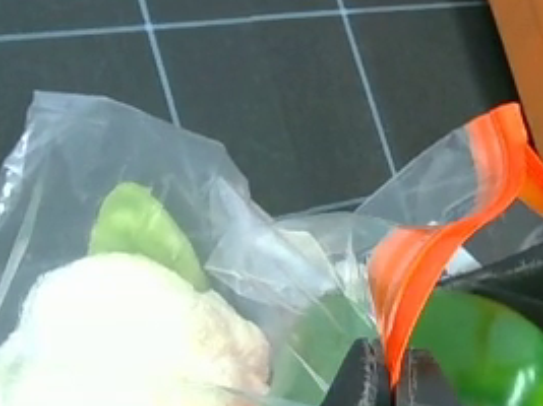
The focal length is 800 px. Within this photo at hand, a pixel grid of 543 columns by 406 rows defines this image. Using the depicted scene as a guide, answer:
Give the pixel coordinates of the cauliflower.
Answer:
[104,374]

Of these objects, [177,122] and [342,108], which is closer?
[177,122]

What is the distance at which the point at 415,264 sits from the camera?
0.441ft

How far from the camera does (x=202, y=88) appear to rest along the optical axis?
414mm

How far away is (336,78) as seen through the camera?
1.444 feet

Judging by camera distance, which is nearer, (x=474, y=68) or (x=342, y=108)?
(x=342, y=108)

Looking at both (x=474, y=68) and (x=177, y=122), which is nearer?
(x=177, y=122)

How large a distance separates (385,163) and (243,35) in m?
0.100

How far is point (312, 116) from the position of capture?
429 mm

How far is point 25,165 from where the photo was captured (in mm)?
371

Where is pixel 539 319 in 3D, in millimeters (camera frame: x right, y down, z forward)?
(73, 32, 208)

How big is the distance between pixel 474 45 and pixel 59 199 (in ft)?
0.841

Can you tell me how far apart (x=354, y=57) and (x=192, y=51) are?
3.53 inches

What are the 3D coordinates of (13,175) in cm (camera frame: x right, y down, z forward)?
(-10.9, -1.1, 36.8)

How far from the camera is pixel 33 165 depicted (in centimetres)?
37.2

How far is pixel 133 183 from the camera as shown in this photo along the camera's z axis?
38.7cm

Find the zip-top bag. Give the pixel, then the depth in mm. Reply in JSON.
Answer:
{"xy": [45, 161], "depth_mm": 375}

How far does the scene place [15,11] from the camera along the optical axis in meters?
0.397

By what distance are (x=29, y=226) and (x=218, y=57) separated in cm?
12.8
